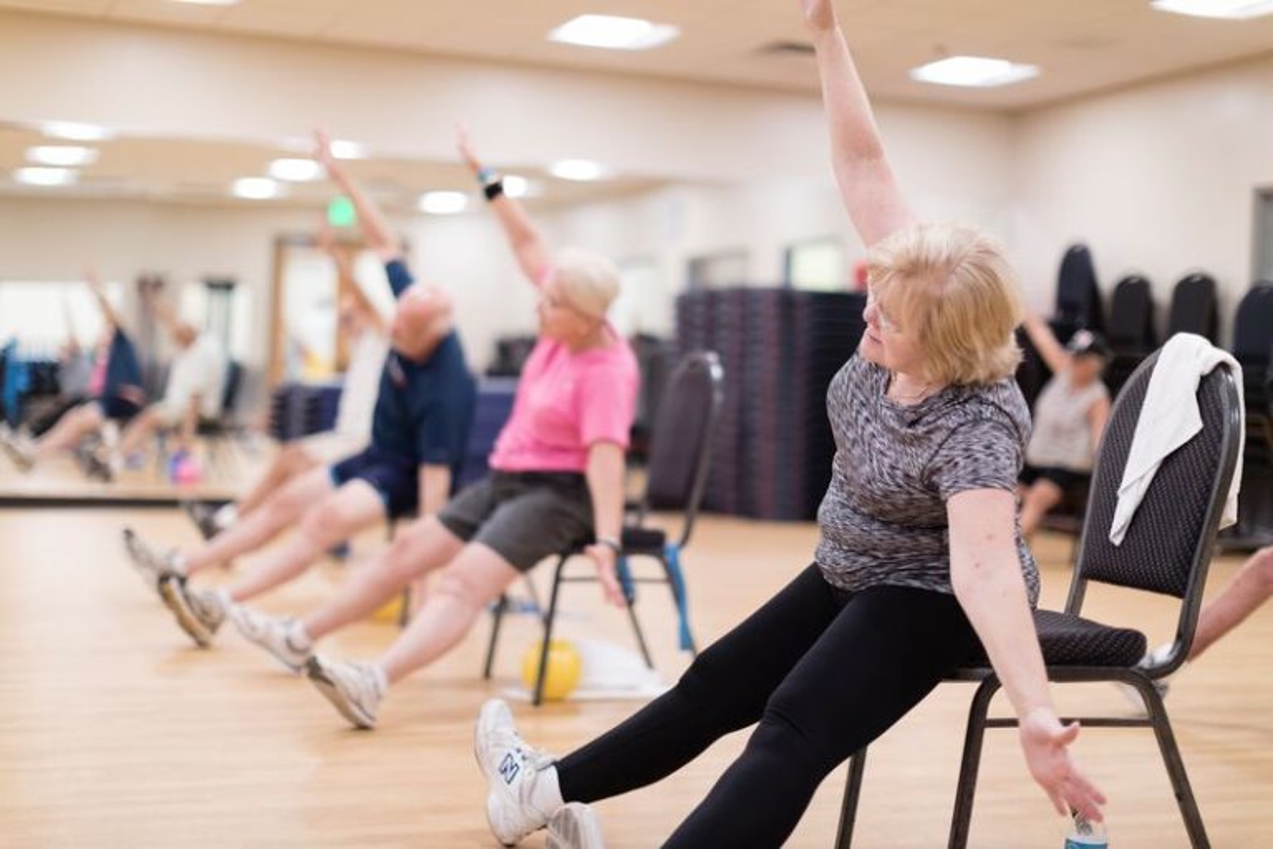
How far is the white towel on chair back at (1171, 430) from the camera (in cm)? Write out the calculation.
Endpoints: (1161, 348), (1122, 541)
Real size ≈ 31.1 cm
Apparent size = sqrt((1161 - 1122)^2 + (541 - 348)^2) = 197 px
Focal length ≈ 1540 px
Depth = focal length * real size / apparent size = 1540 * 31.1 / 197 = 243.1 cm
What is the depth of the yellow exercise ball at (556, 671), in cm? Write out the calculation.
Endpoints: (554, 639), (554, 701)
Real size ≈ 16.4 cm
Apparent size = 701 - 639 = 62 px
Depth = focal length * real size / apparent size = 1540 * 16.4 / 62 = 407.4 cm
